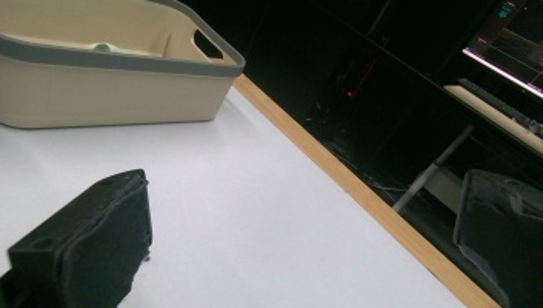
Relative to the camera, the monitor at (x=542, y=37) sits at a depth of 129 centimeters.
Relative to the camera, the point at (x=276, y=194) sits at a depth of 39 centimeters.
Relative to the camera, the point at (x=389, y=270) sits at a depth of 37 centimeters.
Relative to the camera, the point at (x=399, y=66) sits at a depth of 112 centimeters.
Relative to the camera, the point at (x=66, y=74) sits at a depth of 29 centimeters.
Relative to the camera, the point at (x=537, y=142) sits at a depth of 110 centimeters.
